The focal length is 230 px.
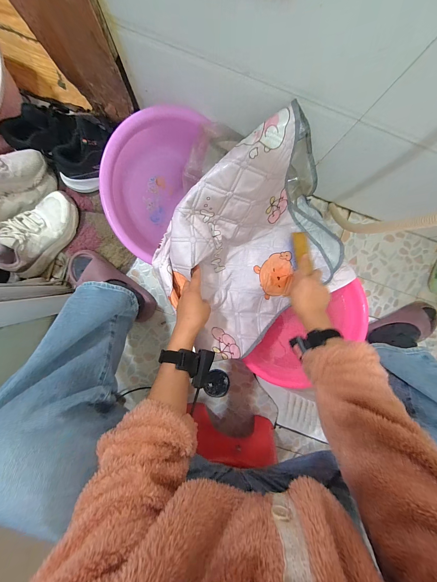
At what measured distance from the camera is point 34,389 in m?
0.31

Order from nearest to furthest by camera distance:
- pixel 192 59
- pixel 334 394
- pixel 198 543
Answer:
pixel 198 543
pixel 334 394
pixel 192 59

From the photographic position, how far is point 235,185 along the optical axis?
17.73 inches

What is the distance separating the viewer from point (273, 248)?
58.7 centimetres

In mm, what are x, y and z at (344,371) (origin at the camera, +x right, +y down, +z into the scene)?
(197, 126, 363)

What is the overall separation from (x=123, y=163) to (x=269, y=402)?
30.63 inches

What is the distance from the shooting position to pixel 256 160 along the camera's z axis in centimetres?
42.0

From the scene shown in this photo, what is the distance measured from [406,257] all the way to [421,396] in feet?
1.49

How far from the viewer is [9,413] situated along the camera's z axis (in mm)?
272

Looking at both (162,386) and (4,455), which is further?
(162,386)

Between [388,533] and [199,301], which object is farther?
[199,301]

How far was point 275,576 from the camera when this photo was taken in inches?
7.05

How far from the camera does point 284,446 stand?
0.74m

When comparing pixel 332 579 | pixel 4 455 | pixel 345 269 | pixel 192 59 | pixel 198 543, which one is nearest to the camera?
pixel 332 579

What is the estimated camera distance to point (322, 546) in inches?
7.91

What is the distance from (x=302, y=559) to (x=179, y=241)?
460mm

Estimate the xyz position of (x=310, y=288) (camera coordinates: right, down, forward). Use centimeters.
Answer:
(19.6, -0.5, 49.4)

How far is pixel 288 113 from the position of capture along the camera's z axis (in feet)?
1.26

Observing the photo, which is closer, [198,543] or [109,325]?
[198,543]

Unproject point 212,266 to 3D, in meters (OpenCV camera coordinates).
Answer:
(-0.015, -0.060, 0.560)

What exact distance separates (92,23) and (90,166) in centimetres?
25.4

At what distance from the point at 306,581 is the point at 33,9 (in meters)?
0.79

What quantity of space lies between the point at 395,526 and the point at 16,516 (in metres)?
0.39
